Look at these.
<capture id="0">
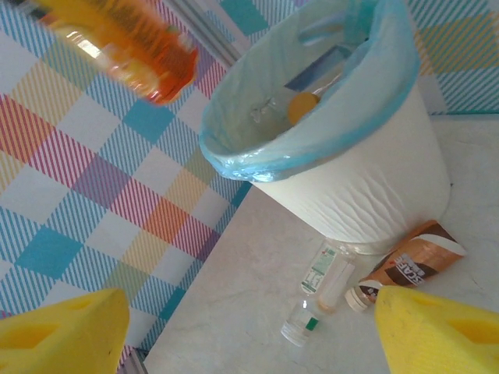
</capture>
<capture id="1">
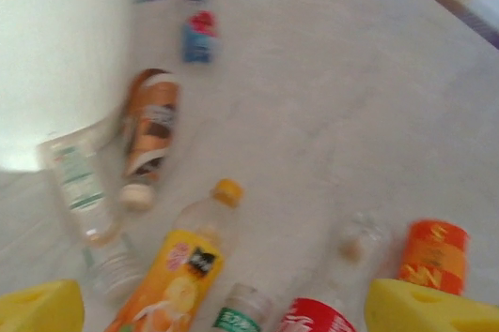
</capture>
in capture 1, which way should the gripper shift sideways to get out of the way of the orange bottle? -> left
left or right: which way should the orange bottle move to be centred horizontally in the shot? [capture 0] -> right
